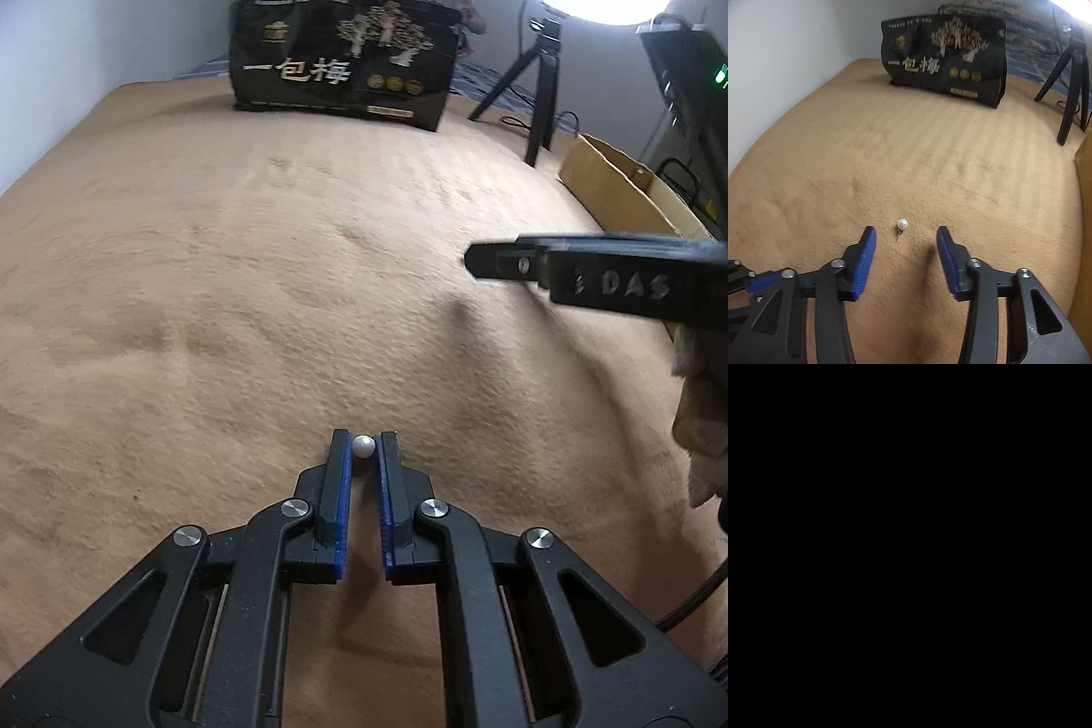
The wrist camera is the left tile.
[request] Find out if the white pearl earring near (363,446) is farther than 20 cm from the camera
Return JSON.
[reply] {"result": false}
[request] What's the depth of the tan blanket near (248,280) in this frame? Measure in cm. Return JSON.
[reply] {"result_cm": 15.8}
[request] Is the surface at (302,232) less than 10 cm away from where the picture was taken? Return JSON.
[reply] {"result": false}
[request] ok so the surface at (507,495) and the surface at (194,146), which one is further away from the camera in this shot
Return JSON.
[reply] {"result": "surface at (194,146)"}
